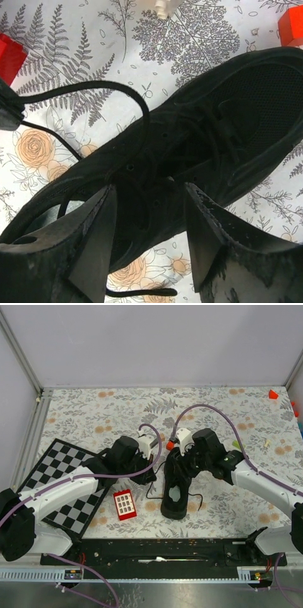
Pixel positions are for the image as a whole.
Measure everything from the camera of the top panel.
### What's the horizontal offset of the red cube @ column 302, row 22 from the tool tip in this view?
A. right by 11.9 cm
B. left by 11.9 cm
A

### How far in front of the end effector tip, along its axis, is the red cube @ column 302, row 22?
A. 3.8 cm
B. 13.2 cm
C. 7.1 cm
B

